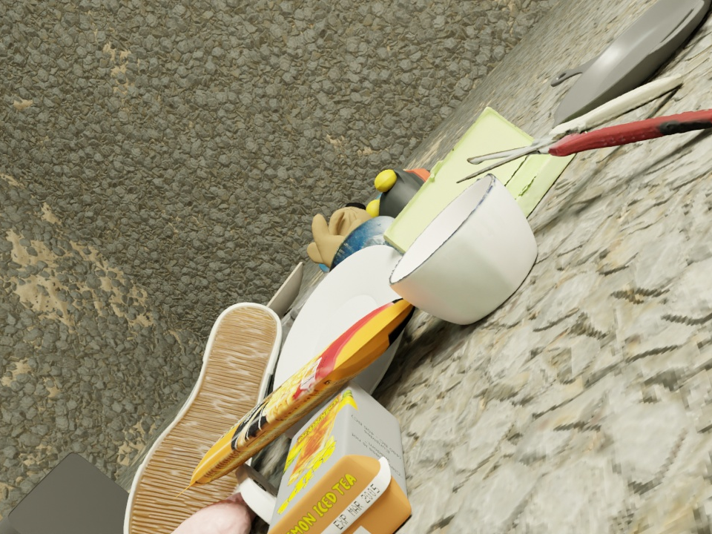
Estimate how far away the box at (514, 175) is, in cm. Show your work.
Edge pixels: (505, 118), (401, 252)
Real size across the line of sight ≈ 16.2 cm
Size in the image = √((505 - 401)² + (252 - 118)²) = 170 px
Focal length ≈ 680 px
Depth = focal length · real size / size in the image = 680 · 16.2 / 170 = 64.8 cm
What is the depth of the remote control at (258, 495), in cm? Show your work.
Edge pixels: (236, 470), (274, 509)
Real size across the line of sight ≈ 4.4 cm
Size in the image = √((274 - 236)² + (509 - 470)²) = 54 px
Depth = focal length · real size / size in the image = 680 · 4.4 / 54 = 55.4 cm
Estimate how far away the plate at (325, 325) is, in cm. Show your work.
Edge pixels: (371, 245), (370, 393)
Real size across the line of sight ≈ 14.6 cm
Size in the image = √((371 - 370)² + (393 - 245)²) = 148 px
Depth = focal length · real size / size in the image = 680 · 14.6 / 148 = 67.1 cm
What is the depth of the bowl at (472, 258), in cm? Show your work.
Edge pixels: (403, 299), (510, 191)
Real size across the line of sight ≈ 11.6 cm
Size in the image = √((510 - 403)² + (299 - 191)²) = 152 px
Depth = focal length · real size / size in the image = 680 · 11.6 / 152 = 51.9 cm
